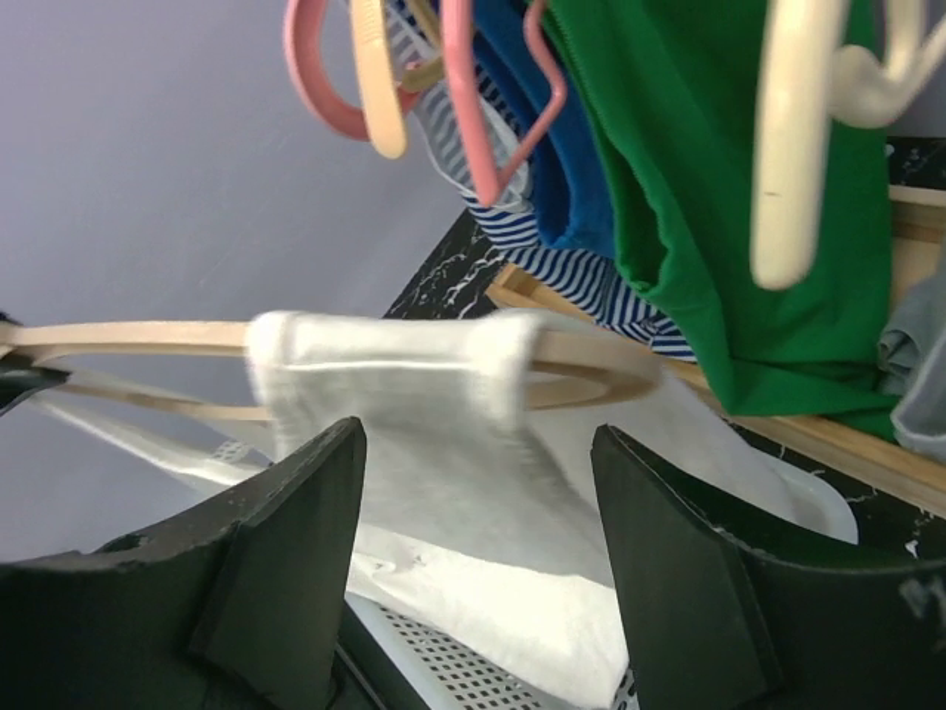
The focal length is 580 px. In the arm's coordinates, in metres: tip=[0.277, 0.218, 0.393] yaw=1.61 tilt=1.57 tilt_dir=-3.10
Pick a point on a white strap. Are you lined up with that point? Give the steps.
White strap: at (385, 363)
Going straight down, the gripper lands at: (471, 436)
Gap right in the picture: about -0.001 m
Gap up in the picture: about -0.001 m
Picture right, in the arm's axes = (cos(yaw), sin(yaw)) = (cos(1.61), sin(1.61)) = (-0.039, 0.999)
Picture up, in the arm's axes = (-sin(yaw), cos(yaw)) = (-0.999, -0.039)
Move = gap right * picture right + gap up * picture up = -0.001 * (-0.039, 0.999) + (-0.001) * (-0.999, -0.039) = (0.001, -0.001) m
Goal = tip + move = (0.277, 0.218) + (0.001, -0.001) = (0.278, 0.217) m
Distance to move = sqrt(0.001^2 + (-0.001)^2) = 0.001 m
Lined up (within 0.02 m)? 0.001 < 0.02, so yes
